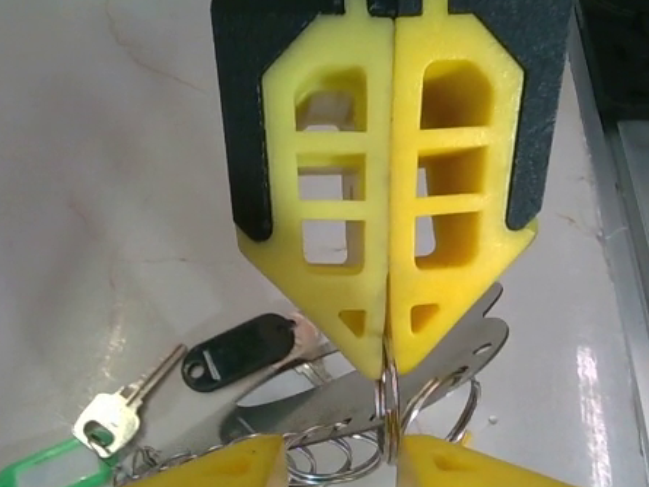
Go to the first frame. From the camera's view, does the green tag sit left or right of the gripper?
left
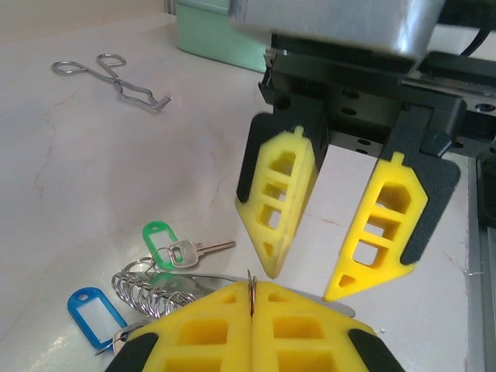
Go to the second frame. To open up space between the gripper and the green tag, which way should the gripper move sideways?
right
